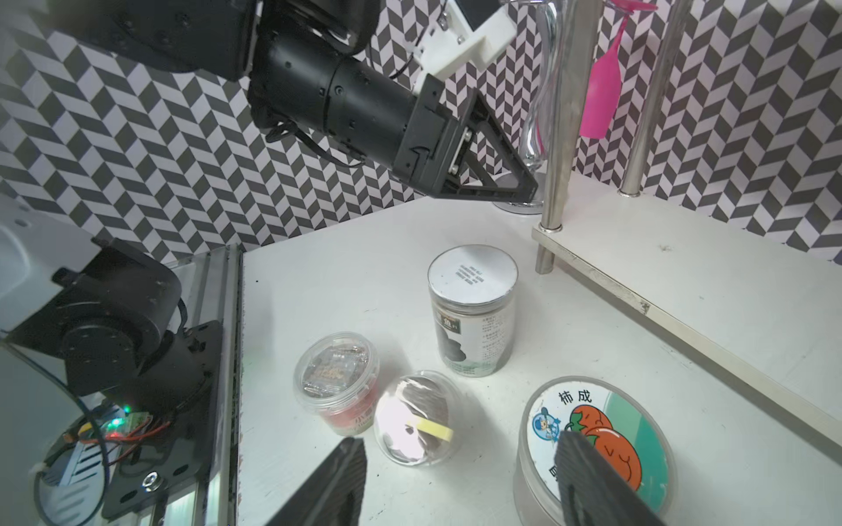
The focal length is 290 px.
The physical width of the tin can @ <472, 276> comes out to 73 millimeters.
